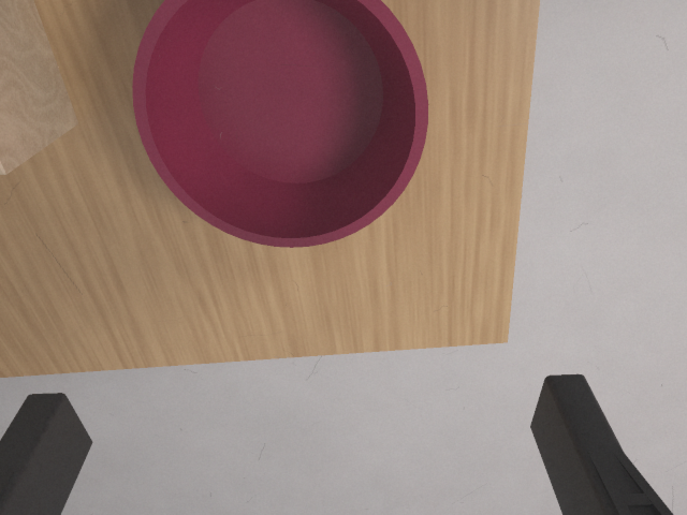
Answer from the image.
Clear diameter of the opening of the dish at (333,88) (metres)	0.076
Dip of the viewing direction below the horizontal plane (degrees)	56
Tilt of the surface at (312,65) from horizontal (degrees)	0
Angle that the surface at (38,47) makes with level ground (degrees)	90
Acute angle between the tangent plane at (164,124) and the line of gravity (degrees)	13
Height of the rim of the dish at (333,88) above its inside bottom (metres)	0.025
